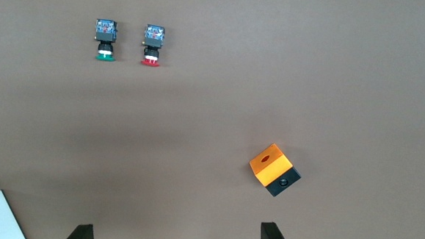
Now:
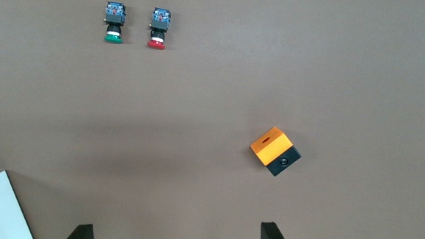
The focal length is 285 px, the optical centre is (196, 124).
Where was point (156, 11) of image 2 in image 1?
[149, 28]
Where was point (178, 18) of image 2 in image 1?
[173, 33]
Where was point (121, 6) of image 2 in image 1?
[112, 23]
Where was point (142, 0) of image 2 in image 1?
[133, 15]
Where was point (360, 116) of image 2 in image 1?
[362, 131]
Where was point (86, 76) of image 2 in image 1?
[78, 94]
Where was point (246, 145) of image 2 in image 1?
[245, 162]
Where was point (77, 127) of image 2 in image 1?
[72, 146]
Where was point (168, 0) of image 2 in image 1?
[162, 14]
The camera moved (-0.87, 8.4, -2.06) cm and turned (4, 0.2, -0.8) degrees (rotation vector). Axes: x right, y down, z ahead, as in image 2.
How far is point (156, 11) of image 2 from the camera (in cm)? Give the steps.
Same point in image 1: (149, 28)
Lens distortion: small
With the camera's turn undone = (149, 28) rotated by (-4, -0.2, 0.8) degrees = (150, 49)
Parallax in y = 49 - 11 = 38 px
Pixels from centre = 49 - 124 = -75 px
Depth = (focal length × move down - pixels from centre × move ahead) / parallax = (285 × 8.4 - (-75) × (-2.06)) / 38 = (2394 - 154.5) / 38 = 2239.5 / 38 = 58.9 cm
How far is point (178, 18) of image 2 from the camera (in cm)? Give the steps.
Same point in image 1: (173, 33)
Lens distortion: small
With the camera's turn undone = (173, 33) rotated by (-4, -0.2, 0.8) degrees = (174, 54)
Parallax in y = 54 - 18 = 36 px
Pixels from centre = 54 - 124 = -70 px
Depth = (focal length × move down - pixels from centre × move ahead) / parallax = (285 × 8.4 - (-70) × (-2.06)) / 36 = (2394 - 144.2) / 36 = 2249.8 / 36 = 62.5 cm
